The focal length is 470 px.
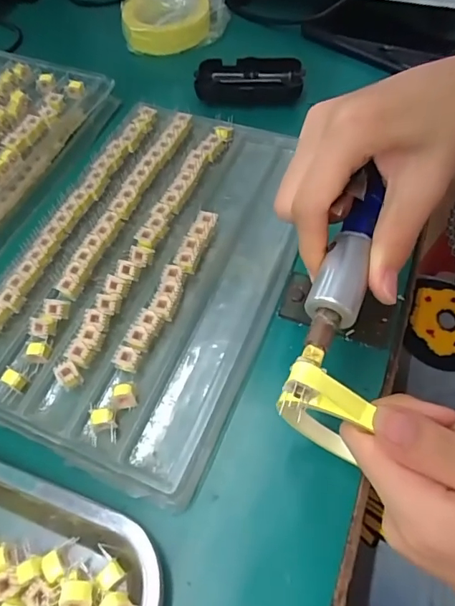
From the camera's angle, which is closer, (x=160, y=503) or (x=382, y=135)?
(x=382, y=135)

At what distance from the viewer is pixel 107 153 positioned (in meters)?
0.423

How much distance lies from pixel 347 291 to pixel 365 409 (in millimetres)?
54

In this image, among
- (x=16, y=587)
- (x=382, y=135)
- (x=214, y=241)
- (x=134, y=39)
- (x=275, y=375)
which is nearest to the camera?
(x=382, y=135)

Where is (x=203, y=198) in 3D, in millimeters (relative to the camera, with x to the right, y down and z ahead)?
(-21, -93, 410)

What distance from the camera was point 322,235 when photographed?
234 millimetres

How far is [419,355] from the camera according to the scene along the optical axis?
45.7cm

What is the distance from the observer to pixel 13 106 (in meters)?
0.435

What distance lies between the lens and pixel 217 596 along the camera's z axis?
0.901ft

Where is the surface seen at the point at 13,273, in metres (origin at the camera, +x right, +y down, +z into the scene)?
(-0.167, -0.024, 0.362)

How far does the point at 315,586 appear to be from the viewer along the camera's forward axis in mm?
275

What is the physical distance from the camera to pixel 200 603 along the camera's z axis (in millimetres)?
273

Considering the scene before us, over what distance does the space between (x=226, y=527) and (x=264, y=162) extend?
0.304 metres

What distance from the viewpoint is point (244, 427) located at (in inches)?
12.63

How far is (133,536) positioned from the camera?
0.907 ft

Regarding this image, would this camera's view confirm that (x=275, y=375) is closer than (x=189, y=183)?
Yes

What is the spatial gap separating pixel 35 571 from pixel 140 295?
18.8 centimetres

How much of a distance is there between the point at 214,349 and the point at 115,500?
0.378 ft

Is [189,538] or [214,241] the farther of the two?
[214,241]

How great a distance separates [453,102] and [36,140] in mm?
354

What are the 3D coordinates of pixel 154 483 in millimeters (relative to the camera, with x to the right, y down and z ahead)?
(-44, 108, 290)

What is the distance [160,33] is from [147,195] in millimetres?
235

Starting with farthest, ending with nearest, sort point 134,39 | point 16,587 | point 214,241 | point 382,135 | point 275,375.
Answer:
point 134,39
point 214,241
point 275,375
point 16,587
point 382,135
